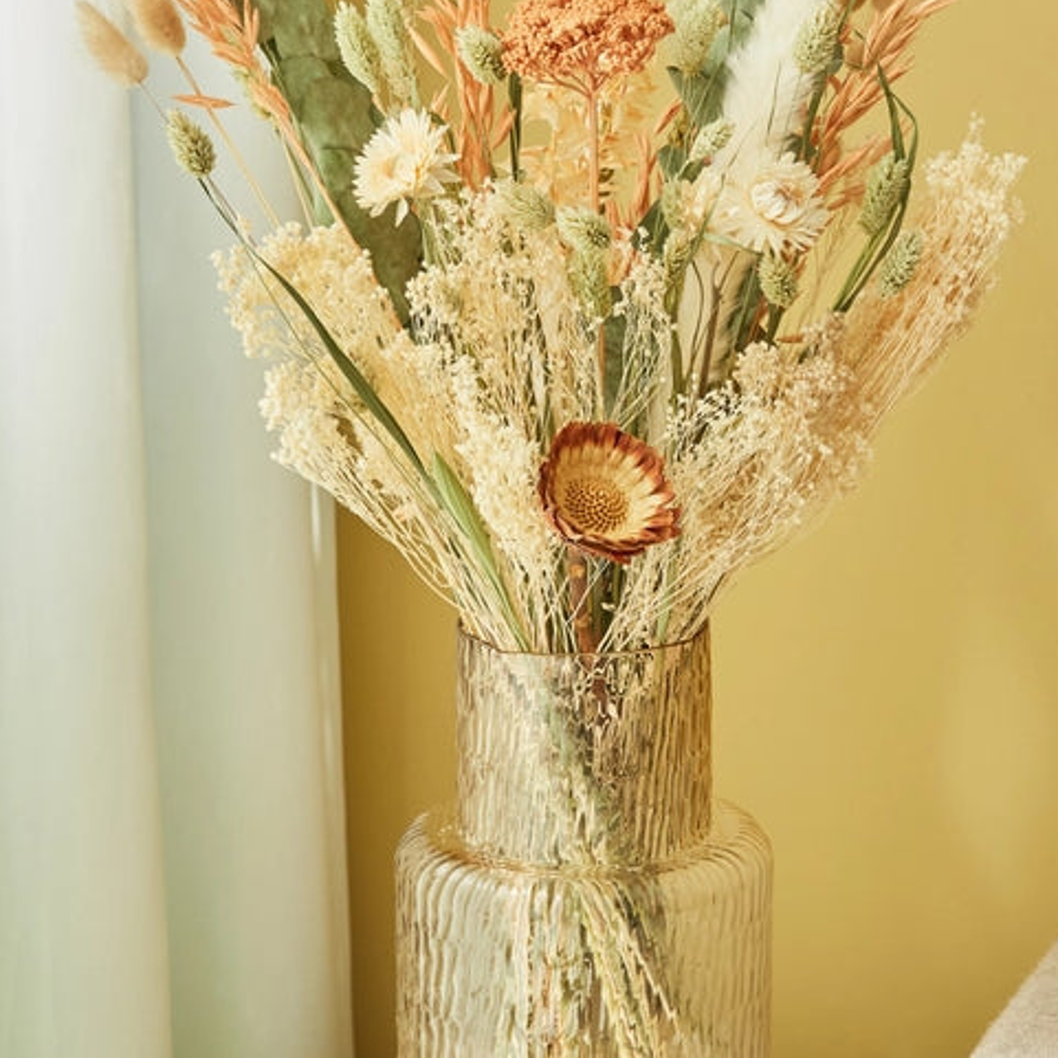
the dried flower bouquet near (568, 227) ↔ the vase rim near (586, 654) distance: 0.7 feet
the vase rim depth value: 4.2 feet
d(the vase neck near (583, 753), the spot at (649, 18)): 1.1 feet
